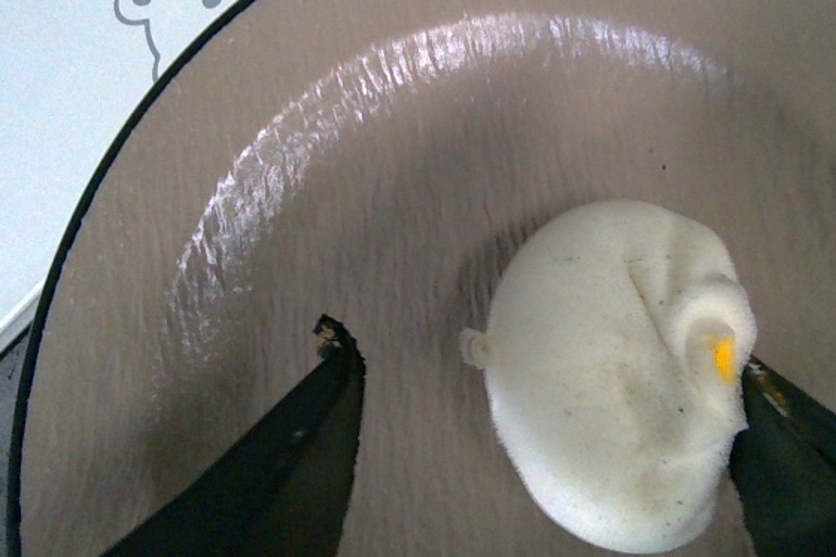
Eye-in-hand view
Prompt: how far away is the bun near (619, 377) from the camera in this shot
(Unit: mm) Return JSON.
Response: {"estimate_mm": 88}

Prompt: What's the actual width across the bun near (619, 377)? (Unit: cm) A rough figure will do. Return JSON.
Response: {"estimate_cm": 4}

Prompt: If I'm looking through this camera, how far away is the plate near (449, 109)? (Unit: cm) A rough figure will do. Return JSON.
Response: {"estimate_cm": 15}

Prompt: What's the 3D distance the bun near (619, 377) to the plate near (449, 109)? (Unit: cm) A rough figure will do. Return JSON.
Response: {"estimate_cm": 9}

